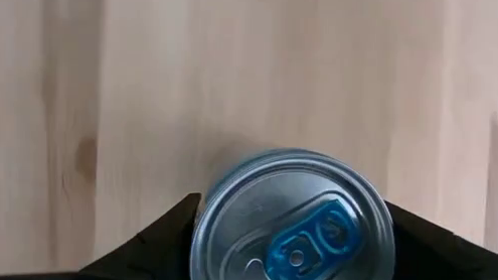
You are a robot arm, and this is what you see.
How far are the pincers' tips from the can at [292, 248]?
25 mm
